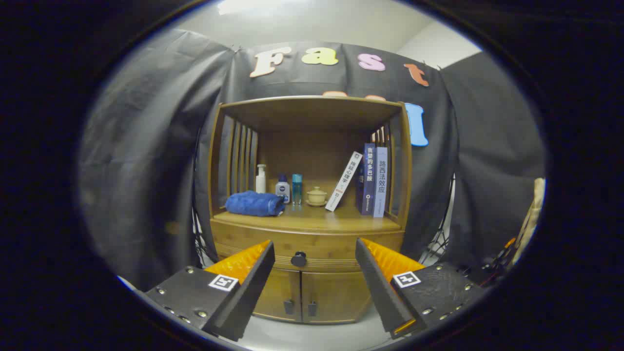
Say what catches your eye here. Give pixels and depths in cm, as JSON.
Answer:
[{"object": "cabinet", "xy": [308, 292], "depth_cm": 36.2}]

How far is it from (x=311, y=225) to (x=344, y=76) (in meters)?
0.89

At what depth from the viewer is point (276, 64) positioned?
71.5 centimetres

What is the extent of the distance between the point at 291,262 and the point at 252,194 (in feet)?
0.97

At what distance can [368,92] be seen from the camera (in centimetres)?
71.4

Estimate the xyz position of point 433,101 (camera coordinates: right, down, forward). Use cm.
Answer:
(78.1, -60.9, 69.9)

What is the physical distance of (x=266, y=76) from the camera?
725mm

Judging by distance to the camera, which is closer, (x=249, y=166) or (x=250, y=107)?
(x=250, y=107)

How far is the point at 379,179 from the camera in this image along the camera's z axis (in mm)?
466

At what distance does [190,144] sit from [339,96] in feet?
2.58

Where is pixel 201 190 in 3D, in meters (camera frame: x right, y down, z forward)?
(-0.606, 0.054, 0.689)

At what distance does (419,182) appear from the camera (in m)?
0.75

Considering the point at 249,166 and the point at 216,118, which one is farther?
the point at 249,166

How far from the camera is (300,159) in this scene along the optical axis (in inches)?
28.47

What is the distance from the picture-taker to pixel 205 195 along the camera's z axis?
2.274 ft

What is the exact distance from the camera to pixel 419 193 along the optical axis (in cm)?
75.5

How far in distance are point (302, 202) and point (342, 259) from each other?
378mm
